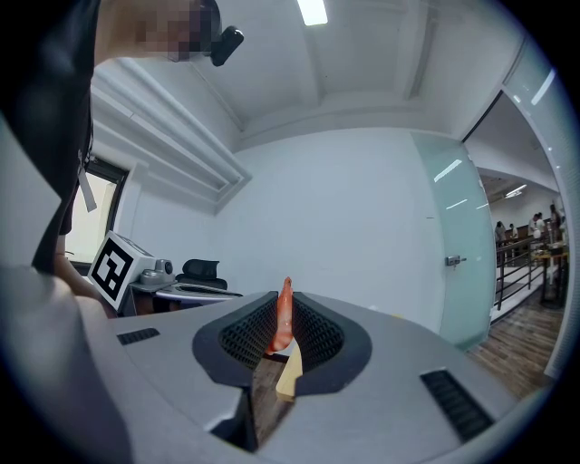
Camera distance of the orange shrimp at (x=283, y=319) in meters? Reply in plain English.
The distance between the lens and the orange shrimp at (x=283, y=319) is 0.10 metres.
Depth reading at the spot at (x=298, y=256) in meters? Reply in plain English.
The distance from the camera to the spot at (x=298, y=256) is 1.22 metres.
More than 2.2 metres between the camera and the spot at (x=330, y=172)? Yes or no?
no
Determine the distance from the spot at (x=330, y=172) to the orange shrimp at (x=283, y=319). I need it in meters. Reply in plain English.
The distance of the spot at (x=330, y=172) from the orange shrimp at (x=283, y=319) is about 1.39 metres.
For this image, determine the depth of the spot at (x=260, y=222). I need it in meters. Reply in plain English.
As far as I can tell, the spot at (x=260, y=222) is 1.40 metres from the camera.
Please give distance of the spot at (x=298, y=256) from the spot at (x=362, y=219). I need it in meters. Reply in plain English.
The straight-line distance between the spot at (x=298, y=256) and the spot at (x=362, y=219) is 0.65 metres.
